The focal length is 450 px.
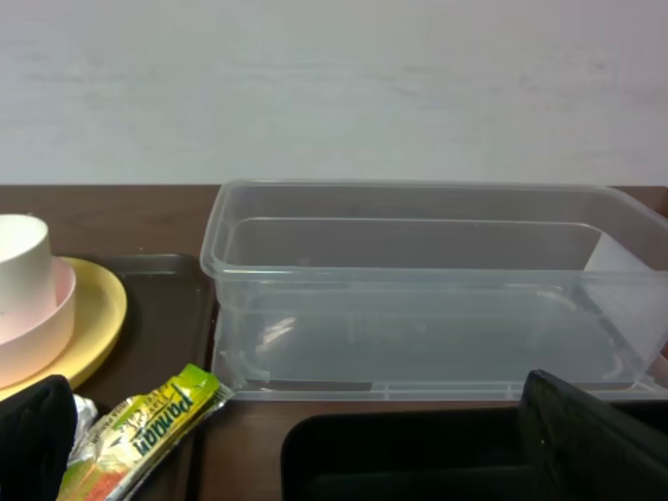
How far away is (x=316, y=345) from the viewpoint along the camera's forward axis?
0.974ft

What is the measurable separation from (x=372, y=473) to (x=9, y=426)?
0.222 meters

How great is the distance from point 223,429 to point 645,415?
0.238 metres

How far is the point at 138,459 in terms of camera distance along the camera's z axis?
0.226m

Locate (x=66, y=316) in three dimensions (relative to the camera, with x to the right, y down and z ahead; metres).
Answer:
(-0.185, 0.046, 0.293)

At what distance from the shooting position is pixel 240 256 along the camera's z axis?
0.341 metres

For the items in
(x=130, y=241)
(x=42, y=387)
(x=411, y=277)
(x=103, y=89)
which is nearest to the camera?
(x=42, y=387)

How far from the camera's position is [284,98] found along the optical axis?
1.819 ft

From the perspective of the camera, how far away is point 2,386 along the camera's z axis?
274mm

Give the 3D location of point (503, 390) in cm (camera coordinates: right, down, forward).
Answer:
(11.2, 9.4, 31.5)

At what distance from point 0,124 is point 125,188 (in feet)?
0.562

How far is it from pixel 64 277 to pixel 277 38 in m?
0.365

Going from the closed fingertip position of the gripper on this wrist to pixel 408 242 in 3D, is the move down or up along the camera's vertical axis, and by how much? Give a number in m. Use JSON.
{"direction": "up", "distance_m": 0.041}

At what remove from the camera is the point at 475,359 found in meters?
0.317

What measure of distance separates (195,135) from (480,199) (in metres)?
0.368

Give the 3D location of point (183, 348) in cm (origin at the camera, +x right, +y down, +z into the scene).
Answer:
(-11.2, 7.3, 32.5)

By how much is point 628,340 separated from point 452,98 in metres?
0.363

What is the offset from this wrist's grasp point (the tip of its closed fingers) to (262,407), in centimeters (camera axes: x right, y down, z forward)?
(-3.7, 6.7, 19.5)

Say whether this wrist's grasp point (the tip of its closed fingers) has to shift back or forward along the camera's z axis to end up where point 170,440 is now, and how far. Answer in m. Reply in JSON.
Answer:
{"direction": "forward", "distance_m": 0.147}

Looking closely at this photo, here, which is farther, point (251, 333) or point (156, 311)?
point (156, 311)

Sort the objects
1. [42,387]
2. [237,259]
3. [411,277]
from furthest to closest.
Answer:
[237,259] → [411,277] → [42,387]

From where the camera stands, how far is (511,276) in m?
0.271

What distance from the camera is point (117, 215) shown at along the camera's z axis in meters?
0.511

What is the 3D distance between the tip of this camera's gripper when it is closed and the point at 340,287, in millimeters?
171

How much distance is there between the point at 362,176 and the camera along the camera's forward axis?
619 mm

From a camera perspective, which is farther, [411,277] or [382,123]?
[382,123]

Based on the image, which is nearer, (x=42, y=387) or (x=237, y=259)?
(x=42, y=387)
